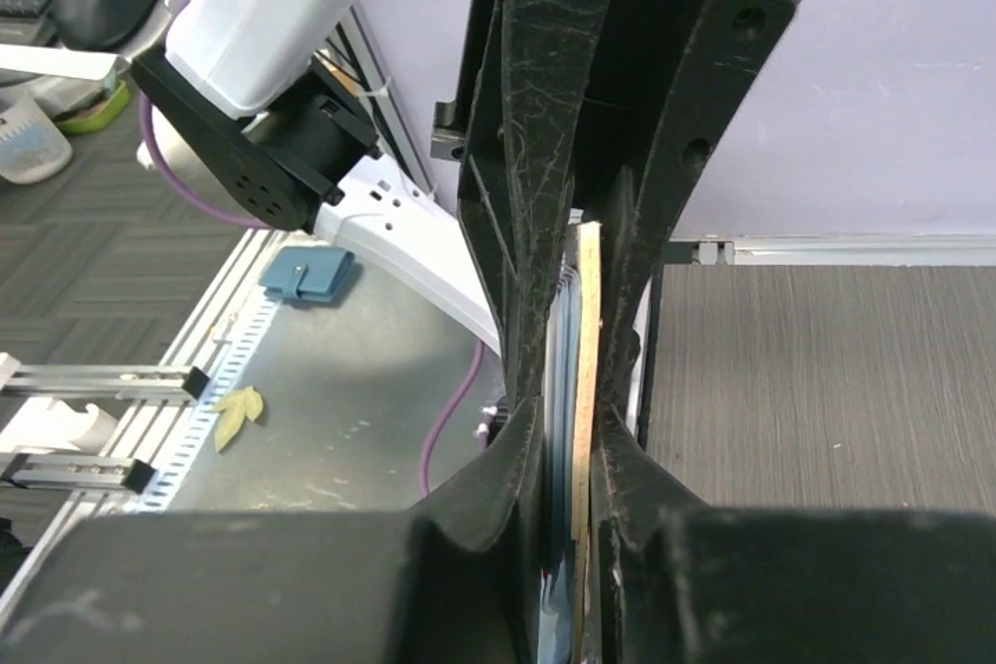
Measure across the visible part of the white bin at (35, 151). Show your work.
Real span ≈ 35.3 cm
Edge pixels: (35, 103), (35, 182)
Span in pixels = 182 - 103 = 79 px
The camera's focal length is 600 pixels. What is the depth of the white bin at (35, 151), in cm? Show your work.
Distance from the camera = focal length * real span / span in pixels = 600 * 35.3 / 79 = 268.1 cm
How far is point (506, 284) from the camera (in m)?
0.19
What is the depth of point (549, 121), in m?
0.14
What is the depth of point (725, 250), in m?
0.72
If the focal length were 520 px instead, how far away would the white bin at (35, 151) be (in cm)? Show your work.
Distance from the camera = focal length * real span / span in pixels = 520 * 35.3 / 79 = 232.4 cm
